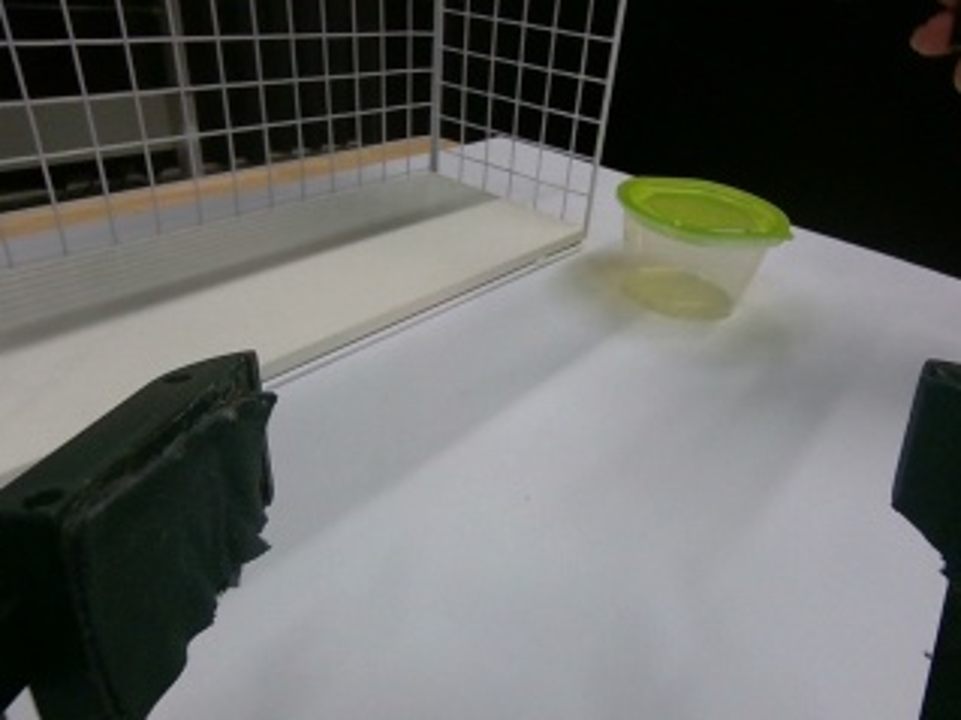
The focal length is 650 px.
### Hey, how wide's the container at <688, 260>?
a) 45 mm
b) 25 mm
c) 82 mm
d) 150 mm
c)

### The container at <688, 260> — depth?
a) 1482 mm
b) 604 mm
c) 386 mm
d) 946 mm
c)

